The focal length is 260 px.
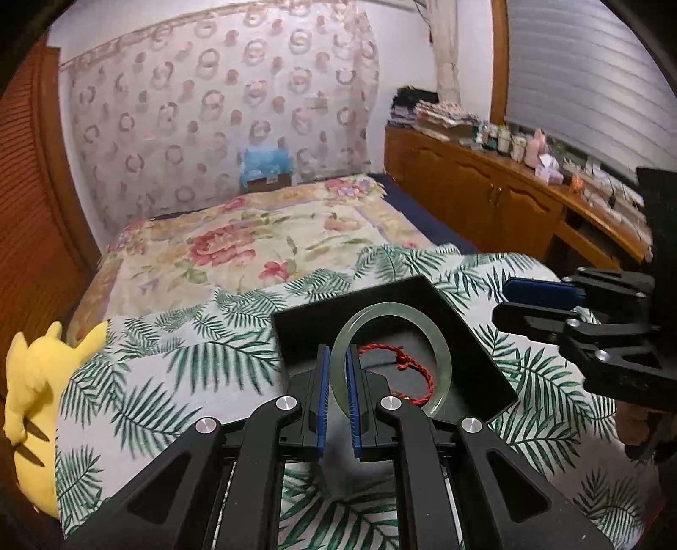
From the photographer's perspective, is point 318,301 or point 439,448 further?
point 318,301

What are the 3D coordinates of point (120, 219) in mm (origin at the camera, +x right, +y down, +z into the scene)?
(-1683, -531, 1433)

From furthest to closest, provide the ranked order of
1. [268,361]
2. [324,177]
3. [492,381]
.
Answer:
[324,177]
[268,361]
[492,381]

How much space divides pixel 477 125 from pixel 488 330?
1.735 meters

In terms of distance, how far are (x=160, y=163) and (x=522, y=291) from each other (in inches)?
79.97

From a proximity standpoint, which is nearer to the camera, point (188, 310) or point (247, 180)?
point (188, 310)

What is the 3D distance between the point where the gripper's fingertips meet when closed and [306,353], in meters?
0.081

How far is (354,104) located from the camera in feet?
5.247

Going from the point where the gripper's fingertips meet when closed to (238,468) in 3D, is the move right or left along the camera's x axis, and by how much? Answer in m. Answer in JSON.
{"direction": "left", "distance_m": 0.025}

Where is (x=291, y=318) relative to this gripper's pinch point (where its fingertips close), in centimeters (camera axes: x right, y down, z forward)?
(-3.3, -1.3, 5.4)

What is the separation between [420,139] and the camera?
153.2cm

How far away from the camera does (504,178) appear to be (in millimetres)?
1047

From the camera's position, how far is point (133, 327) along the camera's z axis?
0.458 metres

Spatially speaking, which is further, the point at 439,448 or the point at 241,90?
the point at 241,90

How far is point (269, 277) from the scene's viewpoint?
74.6cm

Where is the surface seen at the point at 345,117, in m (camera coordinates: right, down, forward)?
(0.052, -1.281, 1.651)

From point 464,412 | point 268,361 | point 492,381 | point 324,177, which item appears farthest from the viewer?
point 324,177

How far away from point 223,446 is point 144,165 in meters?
2.034

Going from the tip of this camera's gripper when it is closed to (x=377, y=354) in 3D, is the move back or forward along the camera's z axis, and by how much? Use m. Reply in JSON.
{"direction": "forward", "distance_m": 0.084}

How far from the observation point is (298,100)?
1488 mm

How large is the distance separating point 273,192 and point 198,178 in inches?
33.24

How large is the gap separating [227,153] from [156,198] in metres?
0.632

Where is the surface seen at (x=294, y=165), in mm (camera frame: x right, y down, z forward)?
(-330, -927, 1791)

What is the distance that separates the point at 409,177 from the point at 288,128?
0.971 metres

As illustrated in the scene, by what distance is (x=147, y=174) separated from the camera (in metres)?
1.353

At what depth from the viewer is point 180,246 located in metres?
0.906

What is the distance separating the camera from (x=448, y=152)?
1.346 m
